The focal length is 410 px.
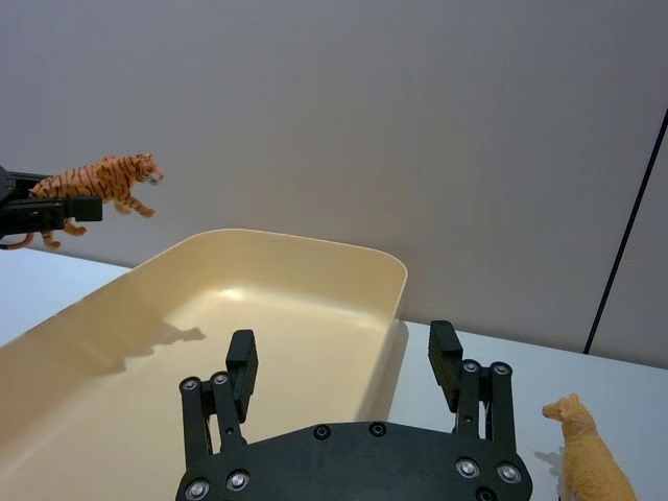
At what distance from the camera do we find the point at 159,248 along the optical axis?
1.742 ft

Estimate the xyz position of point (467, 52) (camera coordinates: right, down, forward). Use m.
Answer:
(0.109, -0.162, 0.333)

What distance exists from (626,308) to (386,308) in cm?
22.3

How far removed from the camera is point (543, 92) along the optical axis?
328 mm

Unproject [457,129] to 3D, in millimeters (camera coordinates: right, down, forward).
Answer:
(110, -107, 361)

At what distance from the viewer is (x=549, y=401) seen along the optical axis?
34.8 cm

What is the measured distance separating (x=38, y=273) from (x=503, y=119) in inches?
23.17

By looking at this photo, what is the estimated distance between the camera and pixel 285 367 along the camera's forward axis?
0.380 m

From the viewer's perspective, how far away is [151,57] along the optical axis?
419 millimetres

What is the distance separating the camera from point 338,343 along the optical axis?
0.411m

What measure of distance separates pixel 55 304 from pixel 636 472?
584mm

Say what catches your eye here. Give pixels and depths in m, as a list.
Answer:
- pale yellow animal (586, 459): 0.242 m

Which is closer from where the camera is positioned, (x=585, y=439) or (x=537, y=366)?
(x=585, y=439)

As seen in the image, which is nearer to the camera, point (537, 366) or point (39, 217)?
point (39, 217)

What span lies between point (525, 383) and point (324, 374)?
0.181m

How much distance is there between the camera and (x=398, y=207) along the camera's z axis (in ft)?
1.344

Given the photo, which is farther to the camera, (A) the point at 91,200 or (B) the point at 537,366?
(B) the point at 537,366

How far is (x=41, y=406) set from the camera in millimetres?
311
